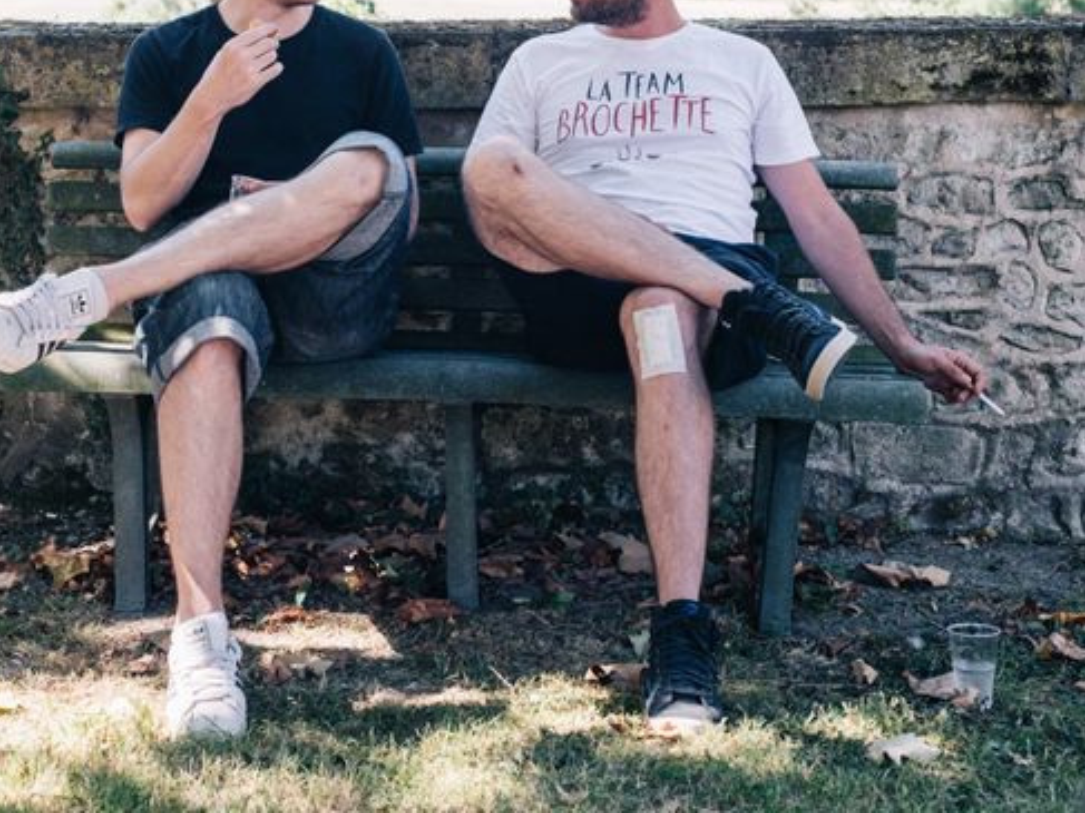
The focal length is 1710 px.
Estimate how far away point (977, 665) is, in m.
3.039
